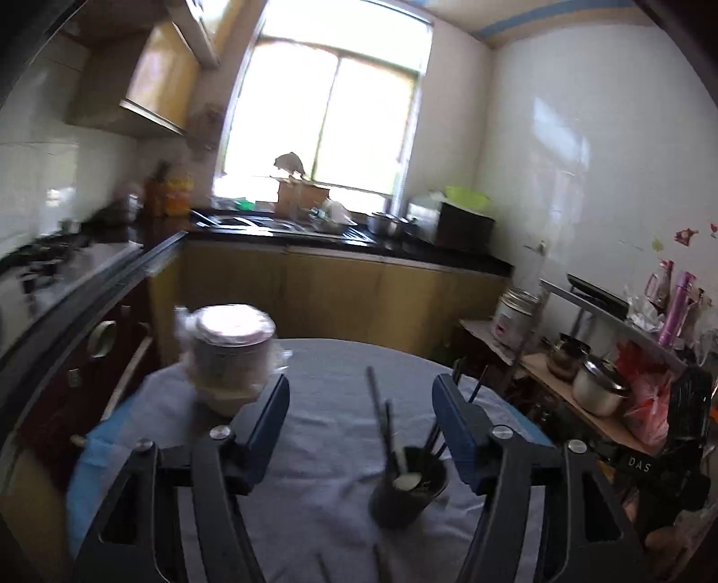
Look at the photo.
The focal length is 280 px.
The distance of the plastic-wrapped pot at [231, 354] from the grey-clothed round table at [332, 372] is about 0.28 m.
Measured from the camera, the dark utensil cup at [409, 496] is 0.25 m away.
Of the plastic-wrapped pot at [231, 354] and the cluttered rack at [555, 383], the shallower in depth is the plastic-wrapped pot.
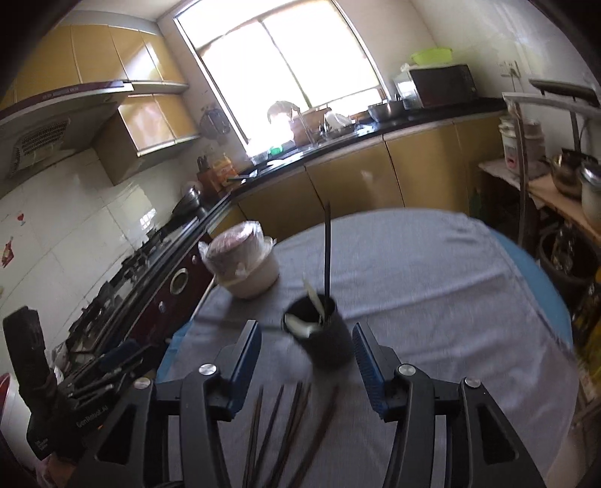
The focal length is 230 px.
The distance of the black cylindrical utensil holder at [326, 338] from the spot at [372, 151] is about 1.01 m.
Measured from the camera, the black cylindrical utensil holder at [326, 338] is 0.28 m away.
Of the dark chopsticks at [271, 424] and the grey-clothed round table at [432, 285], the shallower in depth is the dark chopsticks.
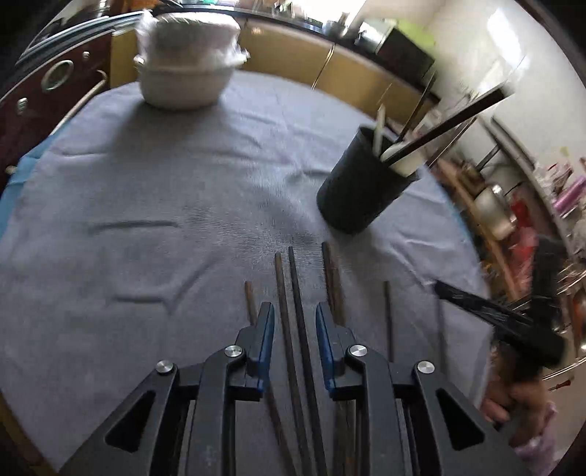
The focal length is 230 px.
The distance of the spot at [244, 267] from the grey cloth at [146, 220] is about 0.10 m.
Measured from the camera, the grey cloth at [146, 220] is 0.17 m away.
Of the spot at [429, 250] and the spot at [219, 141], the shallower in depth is the spot at [219, 141].
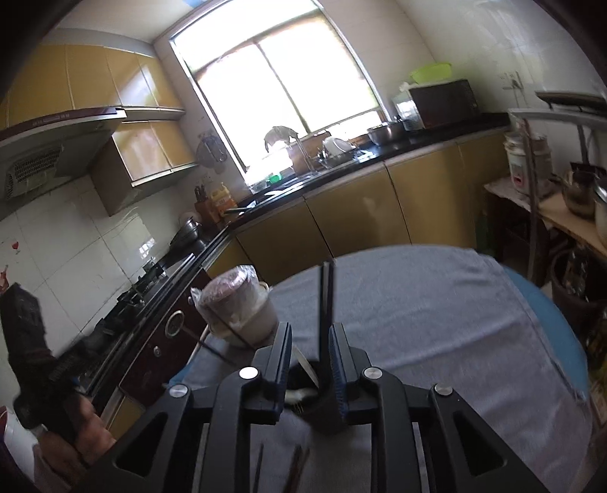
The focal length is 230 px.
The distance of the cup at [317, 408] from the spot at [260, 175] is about 1.68 m.
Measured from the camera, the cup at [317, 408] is 0.23 m away.
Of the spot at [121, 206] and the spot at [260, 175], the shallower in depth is the spot at [121, 206].
